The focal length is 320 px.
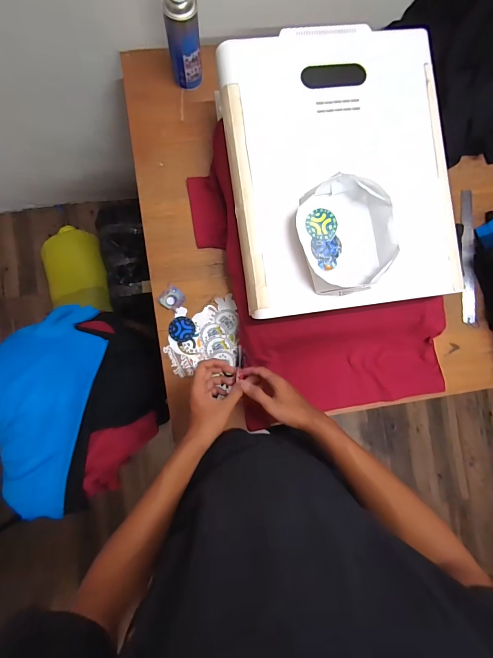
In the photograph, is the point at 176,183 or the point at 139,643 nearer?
the point at 139,643

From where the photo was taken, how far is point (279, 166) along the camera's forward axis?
0.571 m

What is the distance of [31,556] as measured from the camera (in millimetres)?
1374

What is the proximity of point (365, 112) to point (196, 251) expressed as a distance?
1.385ft

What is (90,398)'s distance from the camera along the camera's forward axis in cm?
80.9

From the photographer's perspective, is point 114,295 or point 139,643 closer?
point 139,643

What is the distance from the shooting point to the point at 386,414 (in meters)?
1.525

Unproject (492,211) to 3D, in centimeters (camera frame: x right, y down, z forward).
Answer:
(59.3, -28.2, 76.5)

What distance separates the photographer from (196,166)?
2.359 feet

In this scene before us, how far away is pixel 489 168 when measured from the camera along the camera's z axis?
782mm

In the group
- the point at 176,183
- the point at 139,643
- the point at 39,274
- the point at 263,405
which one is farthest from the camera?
the point at 39,274

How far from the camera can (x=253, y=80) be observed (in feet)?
1.880

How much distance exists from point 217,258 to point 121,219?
797mm

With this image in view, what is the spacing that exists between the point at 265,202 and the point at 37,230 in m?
1.375

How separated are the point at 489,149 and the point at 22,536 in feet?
7.021

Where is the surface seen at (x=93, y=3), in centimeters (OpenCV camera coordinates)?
(-90.0, -190.9, 186.7)

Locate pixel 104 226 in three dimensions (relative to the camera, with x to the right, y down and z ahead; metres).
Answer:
(-0.570, -0.408, 1.273)

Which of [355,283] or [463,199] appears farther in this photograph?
[463,199]

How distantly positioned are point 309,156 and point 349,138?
3.36 inches

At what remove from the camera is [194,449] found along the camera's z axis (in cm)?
49.8

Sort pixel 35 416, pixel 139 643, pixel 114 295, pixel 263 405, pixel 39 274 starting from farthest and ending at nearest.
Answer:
pixel 39 274, pixel 114 295, pixel 35 416, pixel 263 405, pixel 139 643

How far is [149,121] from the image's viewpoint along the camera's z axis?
71.2 centimetres

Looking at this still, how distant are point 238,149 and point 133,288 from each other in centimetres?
81.0
